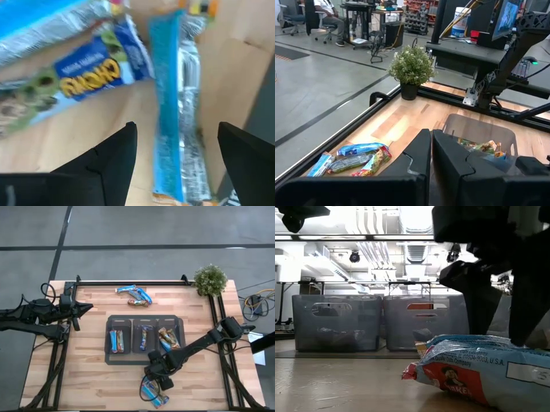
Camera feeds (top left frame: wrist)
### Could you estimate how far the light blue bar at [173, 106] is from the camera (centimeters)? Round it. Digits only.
10

